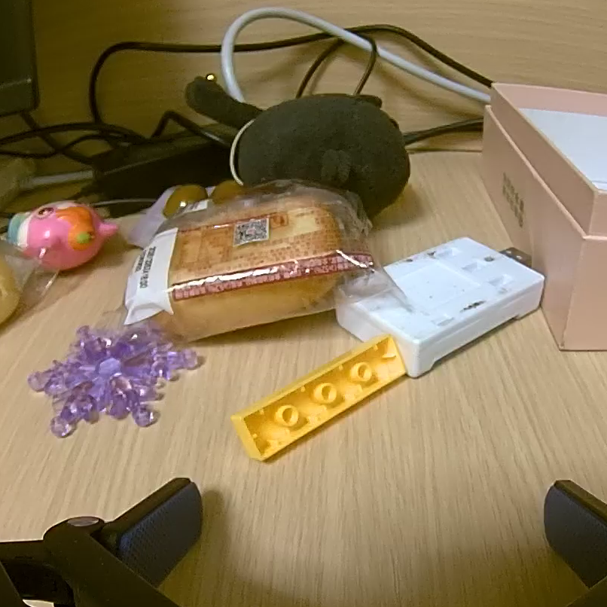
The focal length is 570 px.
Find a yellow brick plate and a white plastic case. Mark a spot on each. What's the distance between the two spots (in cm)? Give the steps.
Yellow brick plate: at (320, 397), depth ≈ 18.7 cm
White plastic case: at (444, 303), depth ≈ 21.3 cm
Gap across the image ≈ 5.6 cm
Depth gap = 21.3 − 18.7 = 2.6 cm
Total distance = √(gap across the image² + depth gap²) = √(5.6² + 2.6²) = 6.2 cm
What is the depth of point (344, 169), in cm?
25.9
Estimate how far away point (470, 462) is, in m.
0.184
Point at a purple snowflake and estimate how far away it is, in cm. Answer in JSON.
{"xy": [110, 376], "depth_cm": 21.8}
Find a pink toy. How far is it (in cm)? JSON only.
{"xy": [65, 233], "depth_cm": 25.9}
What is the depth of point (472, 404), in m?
0.204
